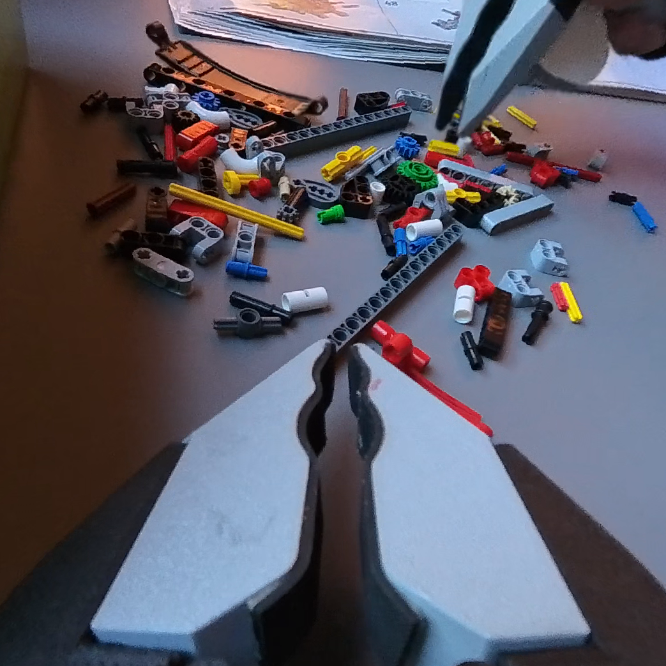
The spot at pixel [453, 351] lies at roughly 20 centimeters from the camera.
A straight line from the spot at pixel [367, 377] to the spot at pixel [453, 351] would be 10 centimeters long.
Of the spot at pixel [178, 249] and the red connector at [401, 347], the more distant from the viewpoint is the spot at pixel [178, 249].
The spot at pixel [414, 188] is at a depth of 26 centimeters.
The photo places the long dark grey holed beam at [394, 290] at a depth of 21 centimeters.
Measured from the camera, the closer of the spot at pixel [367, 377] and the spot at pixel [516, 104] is the spot at pixel [367, 377].
